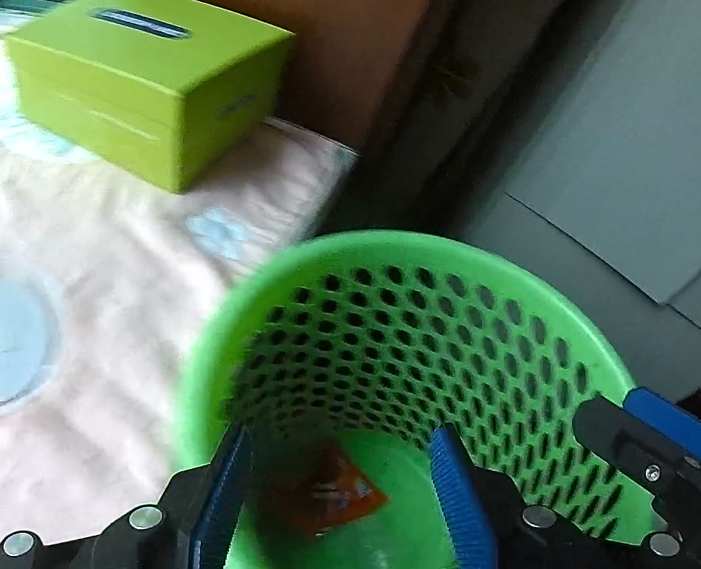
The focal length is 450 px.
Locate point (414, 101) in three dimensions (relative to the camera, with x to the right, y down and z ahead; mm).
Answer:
(103, -297, 675)

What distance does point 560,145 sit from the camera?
56.0cm

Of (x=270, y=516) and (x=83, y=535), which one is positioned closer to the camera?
(x=83, y=535)

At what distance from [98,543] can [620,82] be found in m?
0.654

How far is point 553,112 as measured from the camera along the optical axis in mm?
541

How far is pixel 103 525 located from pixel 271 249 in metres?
0.200

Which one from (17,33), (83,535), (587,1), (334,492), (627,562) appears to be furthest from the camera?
(587,1)

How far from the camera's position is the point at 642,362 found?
0.759 m

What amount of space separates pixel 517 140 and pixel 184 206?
1.679ft

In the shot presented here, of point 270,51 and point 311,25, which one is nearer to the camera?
point 270,51

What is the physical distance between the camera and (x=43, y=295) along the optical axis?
21.6cm

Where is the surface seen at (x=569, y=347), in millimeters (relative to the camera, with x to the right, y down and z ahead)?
(154, 42, 285)

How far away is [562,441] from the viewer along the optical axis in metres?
0.292

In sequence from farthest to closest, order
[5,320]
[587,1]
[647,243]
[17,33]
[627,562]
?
[647,243] > [587,1] > [17,33] > [5,320] > [627,562]

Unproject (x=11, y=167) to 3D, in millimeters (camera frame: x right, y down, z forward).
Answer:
(-263, -99, 267)

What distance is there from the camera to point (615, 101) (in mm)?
488

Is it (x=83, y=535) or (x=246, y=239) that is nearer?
(x=83, y=535)

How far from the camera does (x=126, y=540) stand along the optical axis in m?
0.062

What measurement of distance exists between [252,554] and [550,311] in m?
0.246

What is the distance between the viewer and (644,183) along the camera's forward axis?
540mm

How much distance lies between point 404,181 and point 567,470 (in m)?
0.611

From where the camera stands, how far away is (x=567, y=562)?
0.194 ft

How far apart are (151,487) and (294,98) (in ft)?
1.144
